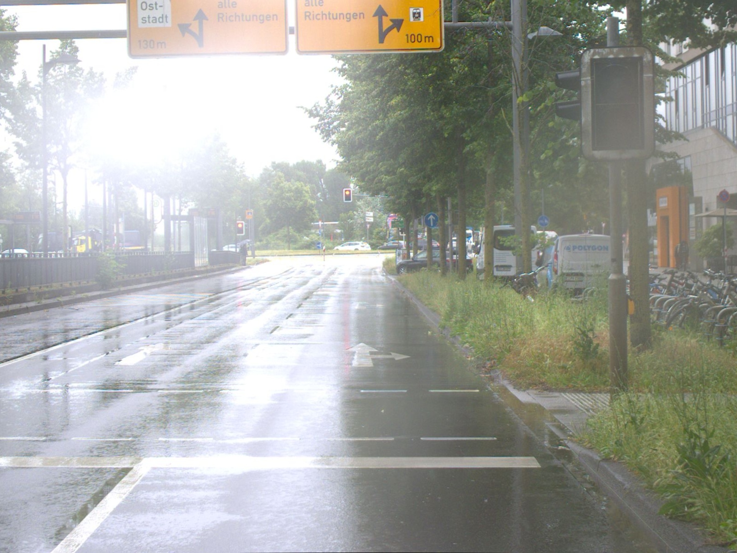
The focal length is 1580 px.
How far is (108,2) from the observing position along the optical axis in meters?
31.6

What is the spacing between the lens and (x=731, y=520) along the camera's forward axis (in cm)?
761

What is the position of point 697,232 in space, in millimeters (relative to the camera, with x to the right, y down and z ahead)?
(16391, -2190, 78778)

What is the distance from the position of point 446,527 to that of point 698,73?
13595mm

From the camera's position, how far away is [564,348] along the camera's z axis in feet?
55.5

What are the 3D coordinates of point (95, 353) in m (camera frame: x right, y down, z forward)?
(-5.52, 1.54, 31.93)

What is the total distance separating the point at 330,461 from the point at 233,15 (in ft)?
72.5

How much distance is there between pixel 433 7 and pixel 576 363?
1674cm

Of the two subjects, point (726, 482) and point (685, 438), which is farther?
point (685, 438)

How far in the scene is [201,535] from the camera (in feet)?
106

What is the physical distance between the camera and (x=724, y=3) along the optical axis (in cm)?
1769

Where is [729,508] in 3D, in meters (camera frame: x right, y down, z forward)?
(1.77, 1.13, 7.74)

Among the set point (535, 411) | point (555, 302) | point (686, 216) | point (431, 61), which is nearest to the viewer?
point (535, 411)

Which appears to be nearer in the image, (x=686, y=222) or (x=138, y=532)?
(x=138, y=532)

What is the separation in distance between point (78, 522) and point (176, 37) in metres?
24.1

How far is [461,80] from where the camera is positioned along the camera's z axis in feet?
125

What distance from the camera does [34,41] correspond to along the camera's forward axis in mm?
31455

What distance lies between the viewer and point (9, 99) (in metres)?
37.4

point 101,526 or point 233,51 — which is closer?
point 101,526

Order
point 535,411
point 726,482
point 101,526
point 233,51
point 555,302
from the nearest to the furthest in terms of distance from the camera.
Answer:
point 726,482 → point 101,526 → point 535,411 → point 555,302 → point 233,51

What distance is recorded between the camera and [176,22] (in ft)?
104

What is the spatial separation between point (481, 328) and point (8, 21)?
17.5 metres

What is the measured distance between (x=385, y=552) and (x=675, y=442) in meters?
23.2
